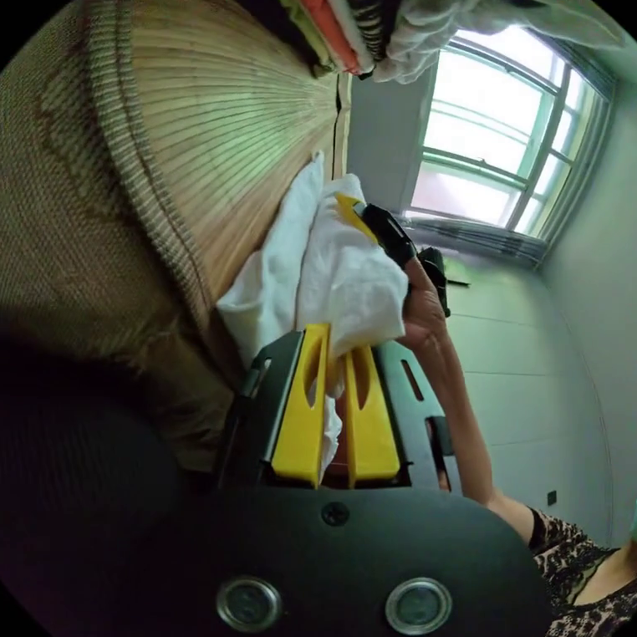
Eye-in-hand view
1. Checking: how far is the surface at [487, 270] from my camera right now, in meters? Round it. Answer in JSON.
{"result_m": 2.40}
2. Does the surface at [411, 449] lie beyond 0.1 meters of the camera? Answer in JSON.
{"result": false}
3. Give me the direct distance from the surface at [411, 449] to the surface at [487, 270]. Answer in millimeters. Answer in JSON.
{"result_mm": 3163}
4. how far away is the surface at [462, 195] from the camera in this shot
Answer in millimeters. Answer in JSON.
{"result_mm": 2252}
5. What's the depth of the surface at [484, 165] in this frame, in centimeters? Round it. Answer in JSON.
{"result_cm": 191}
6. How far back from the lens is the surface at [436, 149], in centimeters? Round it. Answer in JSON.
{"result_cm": 194}
